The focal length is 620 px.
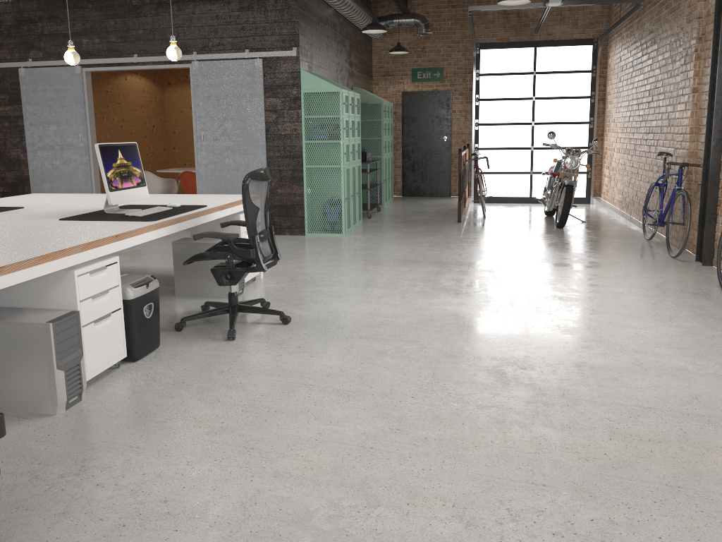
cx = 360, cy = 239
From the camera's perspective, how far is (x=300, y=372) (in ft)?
11.3

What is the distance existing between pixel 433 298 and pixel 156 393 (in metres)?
2.42

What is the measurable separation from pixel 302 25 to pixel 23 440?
6254mm

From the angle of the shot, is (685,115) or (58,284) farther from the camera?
(685,115)

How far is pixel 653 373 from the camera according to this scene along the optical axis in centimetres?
337

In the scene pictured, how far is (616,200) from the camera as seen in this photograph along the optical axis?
34.4 ft

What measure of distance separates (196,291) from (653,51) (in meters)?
6.83

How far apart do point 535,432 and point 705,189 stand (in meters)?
4.39

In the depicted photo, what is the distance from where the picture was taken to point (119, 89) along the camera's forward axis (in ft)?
38.9

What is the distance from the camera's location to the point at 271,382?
3326mm

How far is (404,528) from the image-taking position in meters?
2.09

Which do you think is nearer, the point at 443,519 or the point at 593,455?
the point at 443,519

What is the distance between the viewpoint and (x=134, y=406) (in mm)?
3064

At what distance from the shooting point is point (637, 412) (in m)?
2.91

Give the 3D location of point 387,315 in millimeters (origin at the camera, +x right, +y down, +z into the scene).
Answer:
(192, 549, 4525)

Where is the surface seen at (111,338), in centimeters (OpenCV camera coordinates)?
(-137, 54, 343)

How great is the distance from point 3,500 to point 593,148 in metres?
11.5

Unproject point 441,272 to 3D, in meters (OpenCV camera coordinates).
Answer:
(0.75, 0.31, 5.86)

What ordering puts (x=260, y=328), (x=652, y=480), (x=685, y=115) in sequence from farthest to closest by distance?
1. (x=685, y=115)
2. (x=260, y=328)
3. (x=652, y=480)

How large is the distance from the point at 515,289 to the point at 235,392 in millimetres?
2795

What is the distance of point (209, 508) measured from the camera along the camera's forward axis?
2.22 m

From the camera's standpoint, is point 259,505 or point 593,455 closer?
point 259,505

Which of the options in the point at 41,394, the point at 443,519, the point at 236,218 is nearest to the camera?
the point at 443,519
